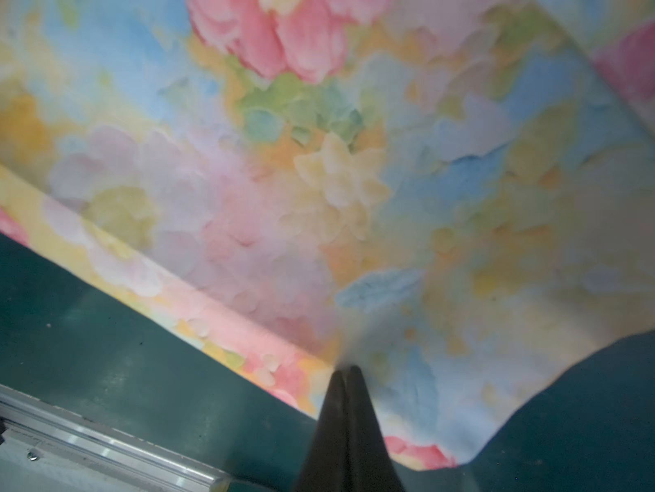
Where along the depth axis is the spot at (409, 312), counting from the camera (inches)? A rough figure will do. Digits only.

3

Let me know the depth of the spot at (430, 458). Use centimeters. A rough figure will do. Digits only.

10

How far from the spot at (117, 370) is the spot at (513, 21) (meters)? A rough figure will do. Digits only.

0.24

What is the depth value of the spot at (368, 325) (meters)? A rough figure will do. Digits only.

0.09

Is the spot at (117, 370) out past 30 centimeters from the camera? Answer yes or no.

no

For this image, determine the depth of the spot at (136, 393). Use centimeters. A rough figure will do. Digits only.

19

